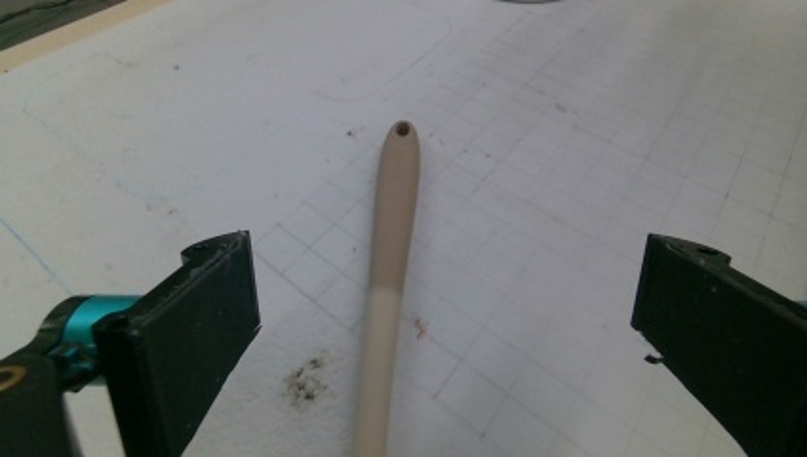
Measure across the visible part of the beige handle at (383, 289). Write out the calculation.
Real size ~ 1.6 cm
Edge pixels: (370, 288), (402, 291)
Apparent size = sqrt((402 - 370)**2 + (291 - 288)**2) = 32 px
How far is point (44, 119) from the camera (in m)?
0.273
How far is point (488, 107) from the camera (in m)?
0.285
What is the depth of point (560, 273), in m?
0.210
